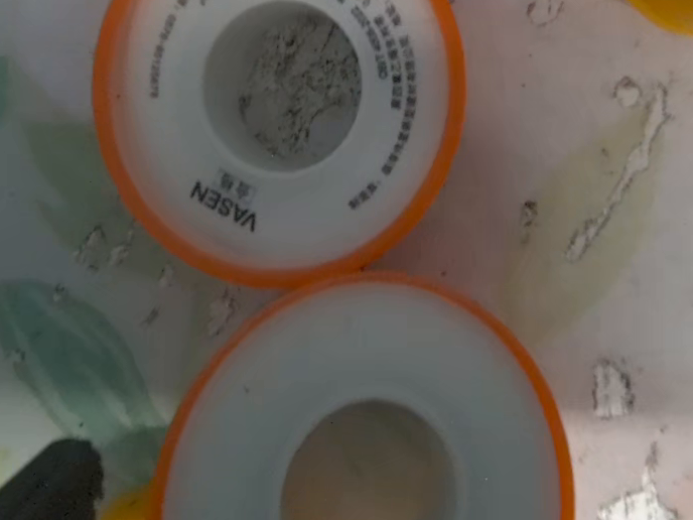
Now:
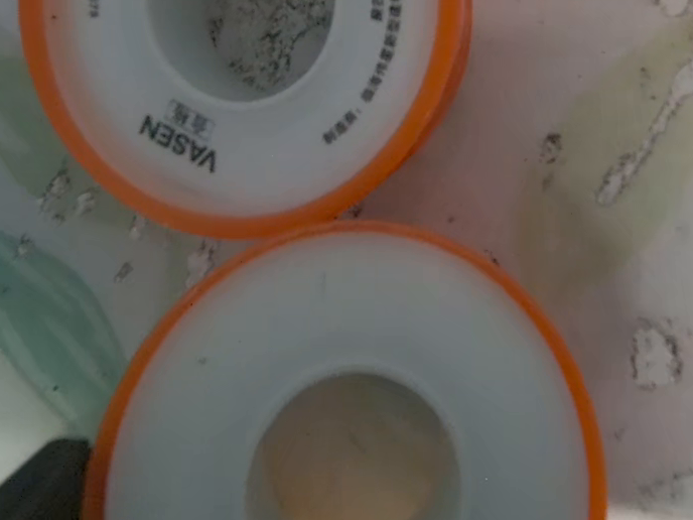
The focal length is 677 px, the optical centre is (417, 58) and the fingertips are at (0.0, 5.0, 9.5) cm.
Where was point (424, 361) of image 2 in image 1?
[430, 392]
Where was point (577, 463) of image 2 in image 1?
[552, 481]
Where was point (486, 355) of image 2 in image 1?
[484, 384]
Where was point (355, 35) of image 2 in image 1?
[377, 120]
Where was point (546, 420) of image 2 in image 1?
[528, 444]
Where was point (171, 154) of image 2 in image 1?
[217, 215]
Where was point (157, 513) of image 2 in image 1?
out of view
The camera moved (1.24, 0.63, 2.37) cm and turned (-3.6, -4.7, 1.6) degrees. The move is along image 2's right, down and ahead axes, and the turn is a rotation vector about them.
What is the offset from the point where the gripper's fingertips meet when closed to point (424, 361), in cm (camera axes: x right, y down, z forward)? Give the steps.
Match in image 1: (430, 392)
Lens distortion: small
Corrected for the turn = (430, 392) rotated by (3.6, 4.7, -1.6) degrees = (493, 341)
Disparity in x = 493 - 424 = 69 px
Pixels from centre = 493 - 417 = 76 px
Depth = (focal length * move right - pixels from centre * move ahead) / disparity = (677 * 1.24 - 76 * 2.37) / 69 = (839.48 - 180.12) / 69 = 659.36 / 69 = 9.6 cm
Right of the camera: about 0.1 cm
Down from the camera: about 4.0 cm
Offset = (right, down, depth) - fingertips = (0.1, 4.0, 9.6) - (0.0, 5.0, 9.5) = (0.1, -1.0, 0.1) cm
If I closed now, would that point be between the fingertips? maybe
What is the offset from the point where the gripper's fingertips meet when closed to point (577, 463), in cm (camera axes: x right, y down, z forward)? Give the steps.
Match in image 1: (552, 481)
Lens distortion: small
Corrected for the turn = (552, 481) rotated by (3.6, 4.7, -1.6) degrees = (616, 427)
Disparity in x = 616 - 577 = 39 px
Pixels from centre = 616 - 417 = 199 px
Depth = (focal length * move right - pixels from centre * move ahead) / disparity = (677 * 1.24 - 199 * 2.37) / 39 = (839.48 - 471.63) / 39 = 367.85 / 39 = 9.4 cm
Right of the camera: about 2.2 cm
Down from the camera: about 5.2 cm
Offset = (right, down, depth) - fingertips = (2.2, 5.2, 9.4) - (0.0, 5.0, 9.5) = (2.2, 0.2, -0.1) cm
If I closed now, would that point be between the fingertips? maybe
